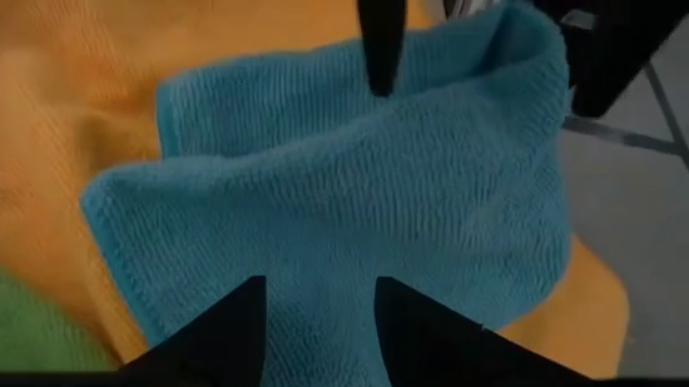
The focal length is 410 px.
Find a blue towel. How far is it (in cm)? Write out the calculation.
Location: (322, 187)
Opposite edges: (126, 301), (561, 121)
Span in pixels = sqrt((561 - 126)^2 + (301 - 121)^2) = 471 px
Real span: about 14.3 cm
Depth = focal length * real span / span in pixels = 410 * 14.3 / 471 = 12.4 cm
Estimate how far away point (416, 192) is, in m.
0.122
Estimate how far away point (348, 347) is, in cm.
11.9
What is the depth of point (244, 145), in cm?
13.4
